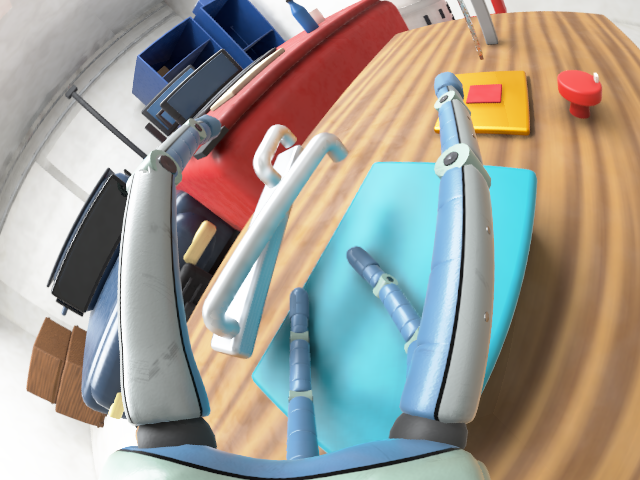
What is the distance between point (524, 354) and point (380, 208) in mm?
172

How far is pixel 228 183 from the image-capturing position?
740 mm

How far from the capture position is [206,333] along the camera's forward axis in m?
0.39

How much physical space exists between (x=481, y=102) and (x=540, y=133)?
0.335 ft

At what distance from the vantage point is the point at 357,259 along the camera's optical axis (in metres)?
0.17

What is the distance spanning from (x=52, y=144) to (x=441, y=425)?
6.96m

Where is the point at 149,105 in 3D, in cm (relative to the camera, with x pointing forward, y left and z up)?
(237.8, 211.4, 166.8)

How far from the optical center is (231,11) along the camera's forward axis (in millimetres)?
3413

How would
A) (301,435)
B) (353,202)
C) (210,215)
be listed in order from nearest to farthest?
(301,435) < (353,202) < (210,215)

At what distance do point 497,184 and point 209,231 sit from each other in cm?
145.8

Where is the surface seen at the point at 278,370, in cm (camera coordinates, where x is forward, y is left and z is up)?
(17.8, 3.2, -10.0)

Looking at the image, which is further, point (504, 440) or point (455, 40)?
point (455, 40)

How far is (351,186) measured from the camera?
0.37 meters

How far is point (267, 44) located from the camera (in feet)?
13.21

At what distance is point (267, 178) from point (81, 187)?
6.24 m

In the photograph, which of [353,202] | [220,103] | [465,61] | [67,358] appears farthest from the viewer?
[67,358]

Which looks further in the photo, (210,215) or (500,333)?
(210,215)

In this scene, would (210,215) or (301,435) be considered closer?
(301,435)

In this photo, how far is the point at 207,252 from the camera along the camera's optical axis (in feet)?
4.77

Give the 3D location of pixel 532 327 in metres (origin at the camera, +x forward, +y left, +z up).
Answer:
(0.146, -0.169, -0.069)

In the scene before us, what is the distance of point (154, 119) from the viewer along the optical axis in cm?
247.5

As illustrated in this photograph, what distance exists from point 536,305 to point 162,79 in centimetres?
454.5

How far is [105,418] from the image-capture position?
2267 mm
